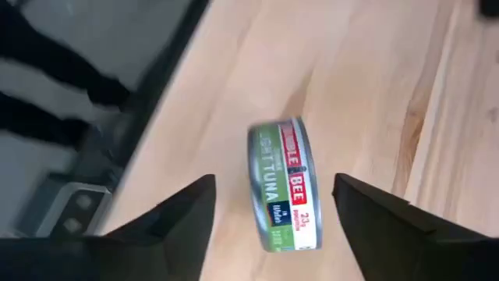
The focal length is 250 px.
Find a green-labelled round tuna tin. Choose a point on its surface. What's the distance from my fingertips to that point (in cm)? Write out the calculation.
Where the fingertips would meet: at (277, 184), depth ≈ 10.9 cm
Green-labelled round tuna tin: at (284, 185), depth ≈ 12.9 cm
Ahead = object depth − fingertip depth = 12.9 − 10.9 = 2.0 cm
Right of the fingertips ≈ 0.6 cm
Down from the fingertips ≈ 0.4 cm
Straight-line distance = √(ahead² + right² + down²) = √(2.0² + 0.6² + 0.4²) = 2.1 cm
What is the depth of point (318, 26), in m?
0.25
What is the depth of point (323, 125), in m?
0.22
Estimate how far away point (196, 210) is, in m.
0.08
